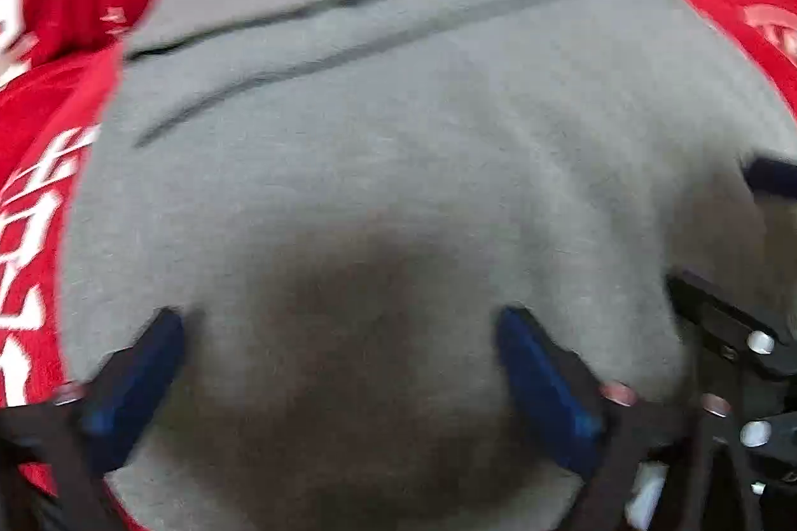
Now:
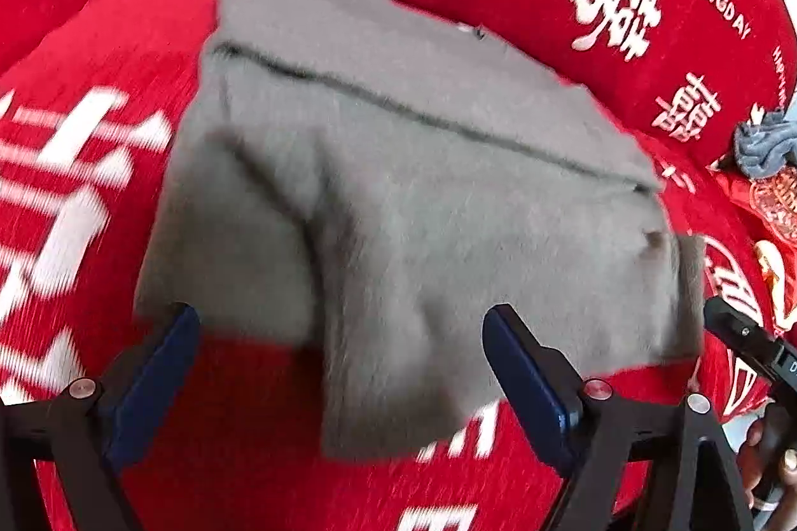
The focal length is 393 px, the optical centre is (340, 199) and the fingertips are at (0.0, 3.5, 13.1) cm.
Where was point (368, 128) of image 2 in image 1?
[246, 50]
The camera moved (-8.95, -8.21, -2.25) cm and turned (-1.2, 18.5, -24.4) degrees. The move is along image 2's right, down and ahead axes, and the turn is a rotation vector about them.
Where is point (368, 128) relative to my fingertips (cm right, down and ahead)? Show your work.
Same point in image 1: (246, 50)
Lens distortion: small
With the camera's turn undone = (246, 50) rotated by (1.2, -18.5, 24.4) degrees = (184, -34)
Disparity in x = 184 - 368 = -184 px
Pixels from centre = 184 - 340 = -156 px
Depth = (focal length · move right - pixels from centre · move ahead) / disparity = (393 · (-8.95) - (-156) · (-2.25)) / (-184) = (-3517.35 - 351) / (-184) = -3868.35 / (-184) = 21.0 cm
Right of the camera = (x - centre x) · depth / focal length = (368 - 340) · 21.0 / 393 = 1.5 cm
Down from the camera = (y - centre y) · depth / focal length = (128 - 199) · 21.0 / 393 = -3.8 cm
From the fingertips = (right, down, depth) - fingertips = (1.5, -3.8, 21.0) - (0.0, 3.5, 13.1) = (1.5, -7.3, 7.9) cm
If I closed now, would that point be between the fingertips? no
